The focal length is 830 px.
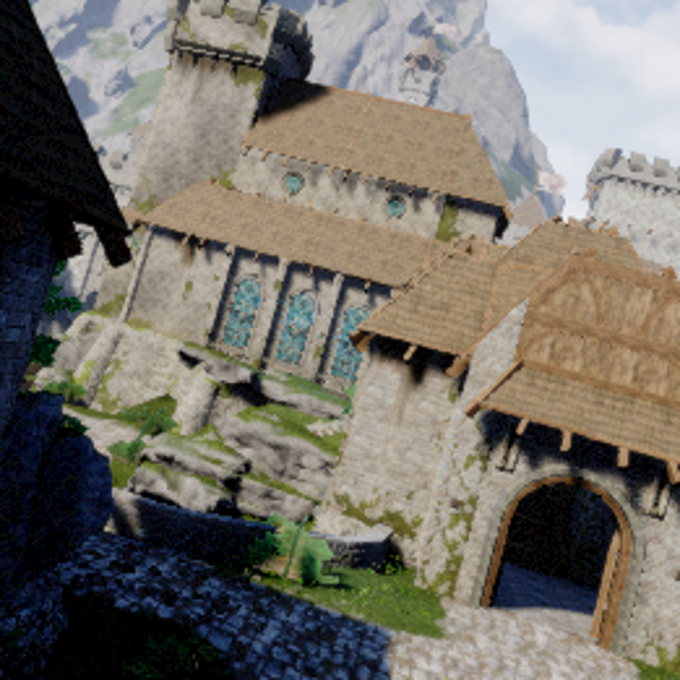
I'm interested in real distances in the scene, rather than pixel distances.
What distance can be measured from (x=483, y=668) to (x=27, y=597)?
363 inches

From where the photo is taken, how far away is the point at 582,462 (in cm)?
2152

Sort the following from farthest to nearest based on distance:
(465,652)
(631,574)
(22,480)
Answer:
(631,574) → (465,652) → (22,480)

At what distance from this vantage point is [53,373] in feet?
142

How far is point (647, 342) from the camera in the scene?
70.3 ft

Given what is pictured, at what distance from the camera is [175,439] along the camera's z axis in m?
29.4

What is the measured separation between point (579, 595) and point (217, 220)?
87.8 feet

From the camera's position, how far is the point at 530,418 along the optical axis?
68.6 feet

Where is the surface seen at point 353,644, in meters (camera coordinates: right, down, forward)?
(0.17, 5.61, 16.32)

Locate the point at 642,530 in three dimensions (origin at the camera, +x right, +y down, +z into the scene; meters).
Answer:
(7.12, 4.42, 21.10)

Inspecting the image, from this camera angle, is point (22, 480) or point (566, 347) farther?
point (566, 347)

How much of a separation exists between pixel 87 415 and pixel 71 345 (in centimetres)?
764

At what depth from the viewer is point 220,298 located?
43.8 m

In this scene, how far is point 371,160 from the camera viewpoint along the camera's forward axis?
4675 cm

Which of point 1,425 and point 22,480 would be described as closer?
point 1,425

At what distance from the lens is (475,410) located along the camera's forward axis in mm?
20965

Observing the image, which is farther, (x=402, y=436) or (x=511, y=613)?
(x=402, y=436)

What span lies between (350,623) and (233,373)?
72.3 feet

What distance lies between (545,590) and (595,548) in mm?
3862

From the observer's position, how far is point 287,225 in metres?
44.6

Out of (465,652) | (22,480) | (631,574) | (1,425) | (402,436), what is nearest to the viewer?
(1,425)

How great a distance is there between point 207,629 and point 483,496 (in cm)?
887

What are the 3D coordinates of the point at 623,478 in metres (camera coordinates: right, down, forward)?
(6.84, 3.26, 21.41)
